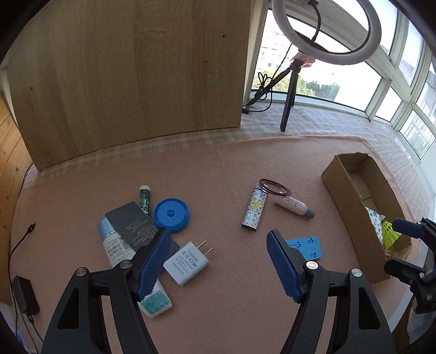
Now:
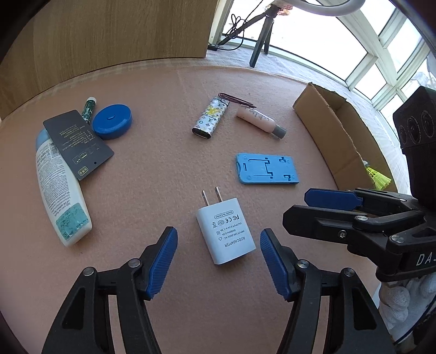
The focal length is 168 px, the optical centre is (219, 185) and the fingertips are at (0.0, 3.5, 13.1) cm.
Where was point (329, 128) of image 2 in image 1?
[350, 199]
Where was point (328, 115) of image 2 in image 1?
[350, 188]
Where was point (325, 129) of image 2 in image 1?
[348, 201]
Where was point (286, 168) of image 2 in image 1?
[313, 247]
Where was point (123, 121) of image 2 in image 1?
[184, 220]
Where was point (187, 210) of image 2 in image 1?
[241, 290]
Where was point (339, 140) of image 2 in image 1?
[358, 212]
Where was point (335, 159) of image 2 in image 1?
[355, 228]
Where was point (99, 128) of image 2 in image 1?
[163, 224]
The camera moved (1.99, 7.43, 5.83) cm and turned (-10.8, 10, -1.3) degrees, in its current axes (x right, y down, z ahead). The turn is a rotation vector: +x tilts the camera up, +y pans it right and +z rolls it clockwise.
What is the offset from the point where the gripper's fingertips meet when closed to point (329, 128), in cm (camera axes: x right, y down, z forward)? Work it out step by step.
Match in image 1: (350, 199)
Lens distortion: too large to triangulate
Depth ≈ 20.6 cm
Right of the camera ≈ 17.0 cm
Down from the camera ≈ -8.9 cm
Offset = (right, down, depth) − fingertips = (17.0, -8.9, 20.6) − (0.0, 3.5, 13.1) = (17.0, -12.4, 7.5) cm
Between the fingers? no
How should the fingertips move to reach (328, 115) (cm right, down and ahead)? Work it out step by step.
Match in image 1: (350, 188)
Lens distortion: too large to triangulate
Depth ≈ 20.2 cm
Right of the camera ≈ 16.8 cm
Down from the camera ≈ -10.8 cm
Offset = (right, down, depth) − fingertips = (16.8, -10.8, 20.2) − (0.0, 3.5, 13.1) = (16.8, -14.3, 7.1) cm
Between the fingers? no
